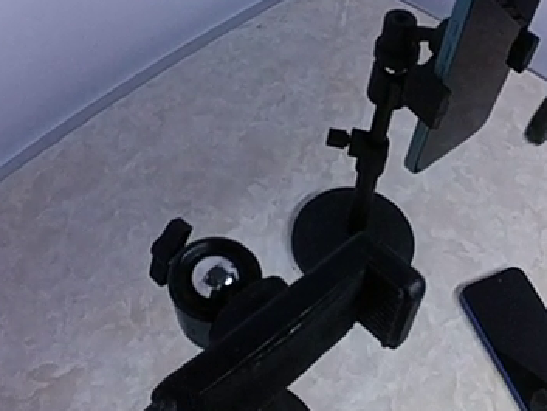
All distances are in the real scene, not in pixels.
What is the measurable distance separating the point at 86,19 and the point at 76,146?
0.445 feet

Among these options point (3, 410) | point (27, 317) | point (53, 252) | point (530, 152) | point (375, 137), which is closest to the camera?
point (375, 137)

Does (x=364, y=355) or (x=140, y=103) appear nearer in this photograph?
(x=364, y=355)

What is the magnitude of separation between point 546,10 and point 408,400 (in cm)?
57.3

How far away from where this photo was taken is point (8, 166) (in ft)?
1.822

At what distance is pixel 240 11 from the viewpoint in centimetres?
73.4

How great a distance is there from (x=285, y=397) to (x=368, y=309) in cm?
27.9

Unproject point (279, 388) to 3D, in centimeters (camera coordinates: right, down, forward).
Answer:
(0.1, 4.7, 13.6)

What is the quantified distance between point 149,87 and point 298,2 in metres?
0.258

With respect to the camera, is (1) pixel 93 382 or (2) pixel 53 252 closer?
(1) pixel 93 382

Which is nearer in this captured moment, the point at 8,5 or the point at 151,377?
the point at 151,377

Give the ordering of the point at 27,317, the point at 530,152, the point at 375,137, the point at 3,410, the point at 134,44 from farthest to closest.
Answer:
the point at 134,44
the point at 530,152
the point at 27,317
the point at 3,410
the point at 375,137

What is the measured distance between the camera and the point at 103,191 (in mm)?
530

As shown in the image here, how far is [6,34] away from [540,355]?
0.576m

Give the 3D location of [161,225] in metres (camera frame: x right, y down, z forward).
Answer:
(-0.105, 0.020, 0.509)

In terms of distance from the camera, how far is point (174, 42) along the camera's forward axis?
67.2 centimetres

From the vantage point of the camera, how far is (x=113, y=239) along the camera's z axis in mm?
499

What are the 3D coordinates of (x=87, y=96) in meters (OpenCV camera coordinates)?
(-0.221, -0.123, 0.613)

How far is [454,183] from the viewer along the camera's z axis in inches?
21.58

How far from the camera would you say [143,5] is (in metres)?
0.594

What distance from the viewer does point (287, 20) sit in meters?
0.703

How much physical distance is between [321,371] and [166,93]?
356 millimetres

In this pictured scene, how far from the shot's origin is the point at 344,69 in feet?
2.134
